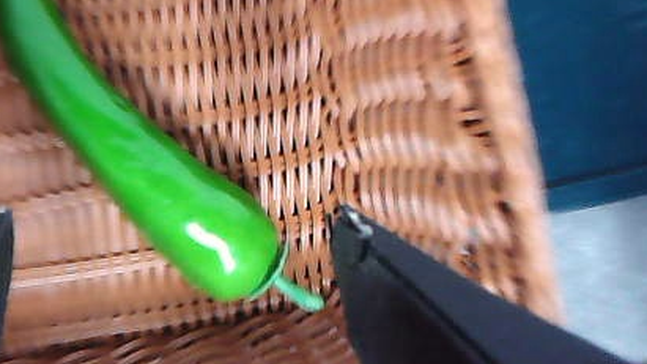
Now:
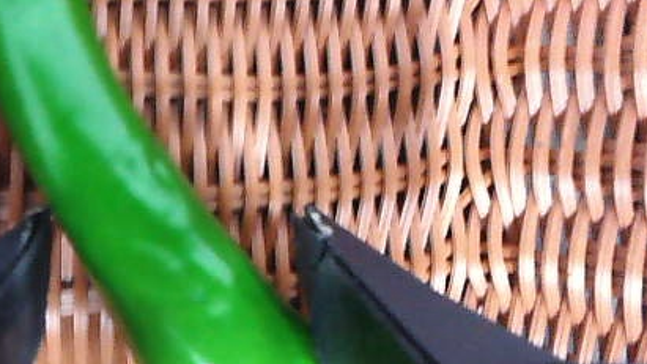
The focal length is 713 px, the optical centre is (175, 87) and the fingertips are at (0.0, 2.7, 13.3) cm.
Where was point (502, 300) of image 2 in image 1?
[354, 166]
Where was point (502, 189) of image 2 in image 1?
[344, 99]
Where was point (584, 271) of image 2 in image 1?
[392, 138]
